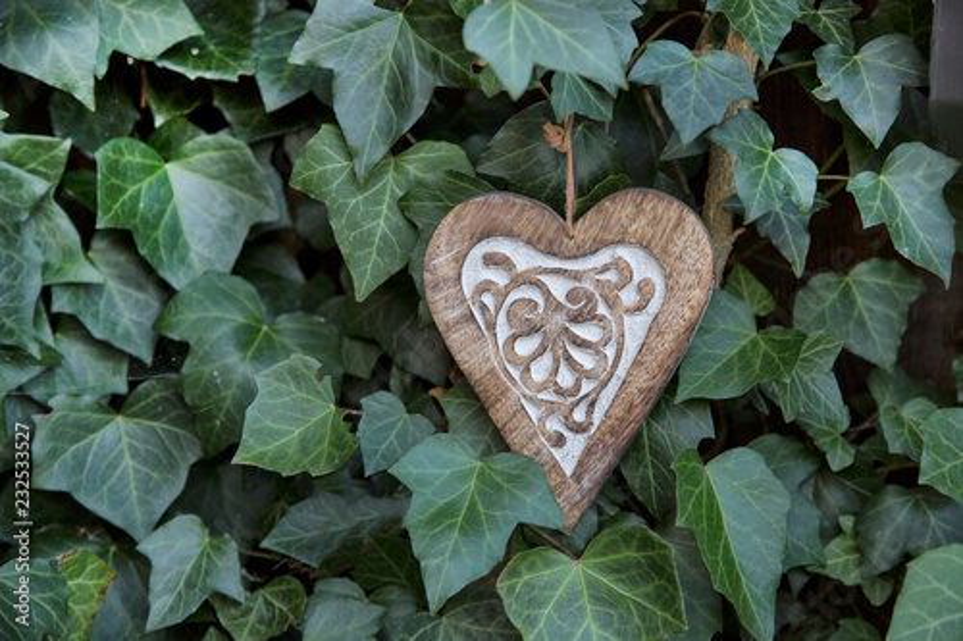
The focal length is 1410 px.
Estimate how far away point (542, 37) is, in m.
0.518
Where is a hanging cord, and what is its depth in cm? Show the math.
Pixel: (571, 176)
Edge pixels: (565, 120), (574, 235)
Span in the image = √((574 − 565)² + (235 − 120)²) = 115 px
Physical span ≈ 4.8 cm
Depth = focal length × physical span / span in the image = 1410 × 4.8 / 115 = 58.9 cm
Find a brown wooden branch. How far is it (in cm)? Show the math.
Pixel: (725, 170)
Edge pixels: (717, 285), (740, 33)
Span in the image = √((740 − 717)² + (285 − 33)²) = 253 px
Physical span ≈ 11.1 cm
Depth = focal length × physical span / span in the image = 1410 × 11.1 / 253 = 61.9 cm
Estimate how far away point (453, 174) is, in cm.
60.4
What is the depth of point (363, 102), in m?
0.600
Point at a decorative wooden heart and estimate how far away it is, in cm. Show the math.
Pixel: (571, 320)
Edge pixels: (567, 524), (601, 201)
Span in the image = √((601 − 567)² + (524 − 201)²) = 325 px
Physical span ≈ 13.4 cm
Depth = focal length × physical span / span in the image = 1410 × 13.4 / 325 = 58.1 cm
